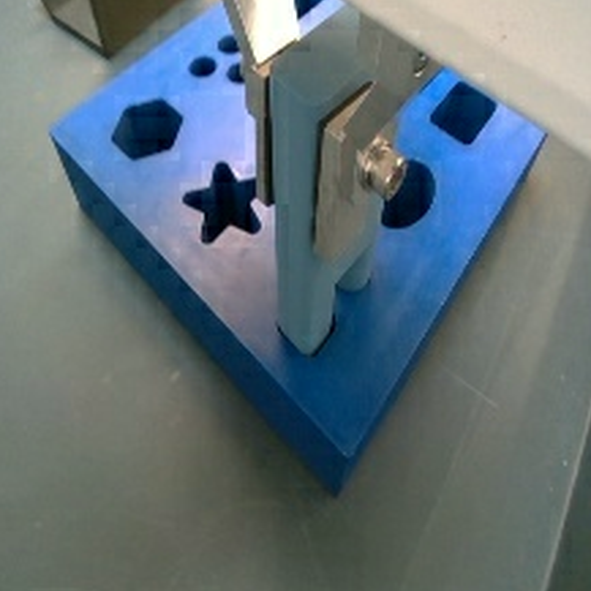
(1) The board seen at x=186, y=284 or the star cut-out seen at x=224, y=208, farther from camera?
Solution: star cut-out
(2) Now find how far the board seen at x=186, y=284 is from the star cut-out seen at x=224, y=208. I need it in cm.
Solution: 5.6
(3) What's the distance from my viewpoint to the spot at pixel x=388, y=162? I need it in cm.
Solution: 11.1
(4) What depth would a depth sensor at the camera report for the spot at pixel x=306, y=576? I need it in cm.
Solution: 19.9
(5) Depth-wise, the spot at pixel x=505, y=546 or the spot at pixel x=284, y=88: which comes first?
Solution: spot at pixel x=284, y=88
